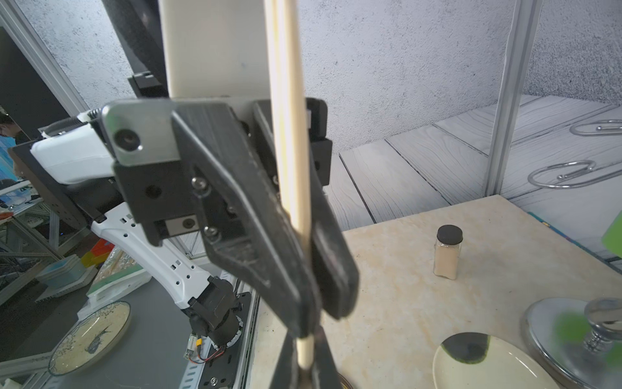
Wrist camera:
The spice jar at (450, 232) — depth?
Roughly 42.4 centimeters
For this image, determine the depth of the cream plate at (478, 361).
Roughly 33.6 centimeters
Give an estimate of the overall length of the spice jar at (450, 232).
Roughly 10.7 centimeters
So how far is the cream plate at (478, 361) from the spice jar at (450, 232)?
Roughly 19.6 centimeters
